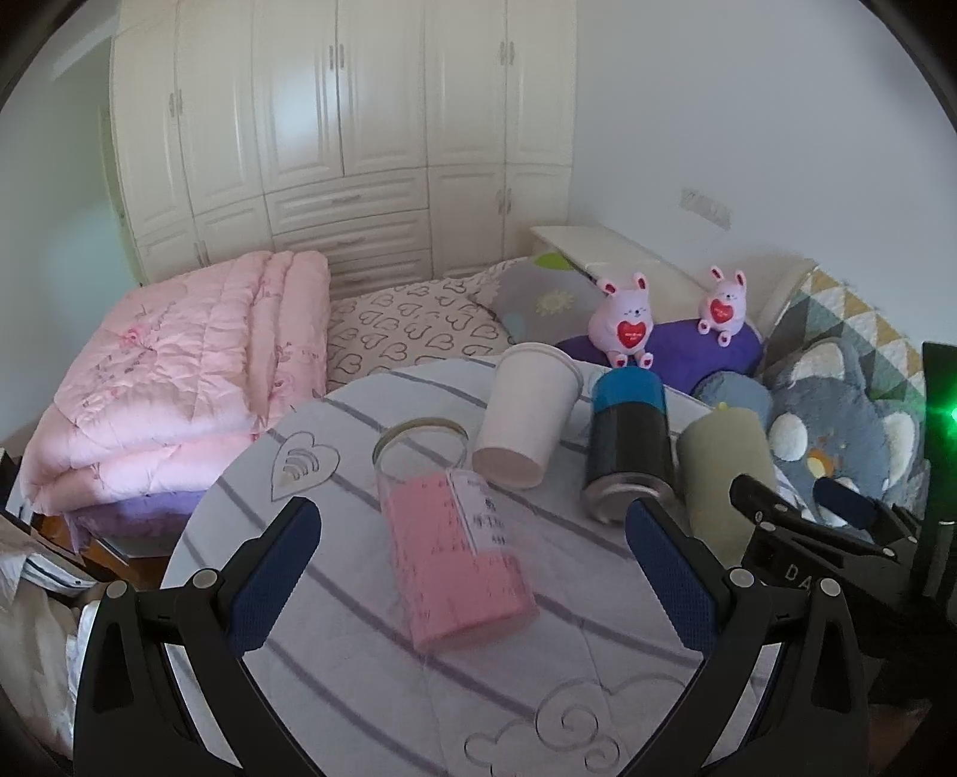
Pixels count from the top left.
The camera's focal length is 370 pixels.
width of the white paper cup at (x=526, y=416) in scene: 56 mm
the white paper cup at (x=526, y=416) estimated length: 109 mm
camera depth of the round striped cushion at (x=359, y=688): 152 mm
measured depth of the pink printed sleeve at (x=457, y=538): 168 mm
